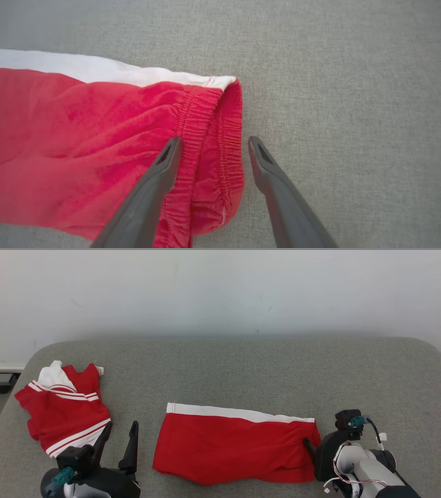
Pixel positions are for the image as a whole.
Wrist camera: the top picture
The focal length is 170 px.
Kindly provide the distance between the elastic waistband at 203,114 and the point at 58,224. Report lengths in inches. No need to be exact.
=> Roughly 5 inches
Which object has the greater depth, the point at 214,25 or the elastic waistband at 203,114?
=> The point at 214,25
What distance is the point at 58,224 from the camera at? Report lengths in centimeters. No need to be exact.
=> Roughly 11 centimeters
